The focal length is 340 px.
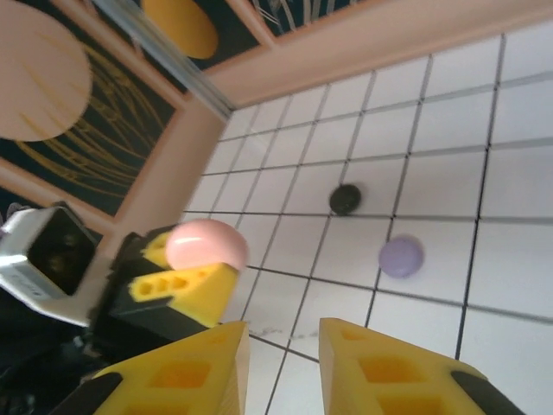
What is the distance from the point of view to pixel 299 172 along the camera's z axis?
0.611 meters

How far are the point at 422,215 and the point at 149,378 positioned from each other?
16.45 inches

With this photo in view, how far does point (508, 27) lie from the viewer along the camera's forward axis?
0.486m

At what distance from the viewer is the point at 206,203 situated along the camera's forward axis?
2.476 ft

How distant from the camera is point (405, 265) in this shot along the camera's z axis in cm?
39.0

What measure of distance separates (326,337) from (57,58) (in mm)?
807

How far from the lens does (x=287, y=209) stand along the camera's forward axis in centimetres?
58.3

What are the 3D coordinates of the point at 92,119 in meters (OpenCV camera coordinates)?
(-0.388, -0.192, 0.713)

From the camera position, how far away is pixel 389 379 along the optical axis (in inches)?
2.75

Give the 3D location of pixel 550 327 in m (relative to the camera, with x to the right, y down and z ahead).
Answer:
(0.243, 0.103, 0.299)

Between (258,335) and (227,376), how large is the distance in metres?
0.452

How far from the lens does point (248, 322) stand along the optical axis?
1.679 feet

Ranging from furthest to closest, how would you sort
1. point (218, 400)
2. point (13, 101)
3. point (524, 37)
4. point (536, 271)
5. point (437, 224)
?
point (13, 101)
point (524, 37)
point (437, 224)
point (536, 271)
point (218, 400)

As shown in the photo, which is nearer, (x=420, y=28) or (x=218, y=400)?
(x=218, y=400)

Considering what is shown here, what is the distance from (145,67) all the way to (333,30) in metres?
0.445

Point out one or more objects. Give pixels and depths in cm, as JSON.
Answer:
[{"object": "lavender case", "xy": [401, 257], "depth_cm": 39.4}, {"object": "black case", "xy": [346, 199], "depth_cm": 49.1}]

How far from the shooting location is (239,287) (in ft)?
1.841

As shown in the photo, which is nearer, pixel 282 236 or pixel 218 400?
pixel 218 400
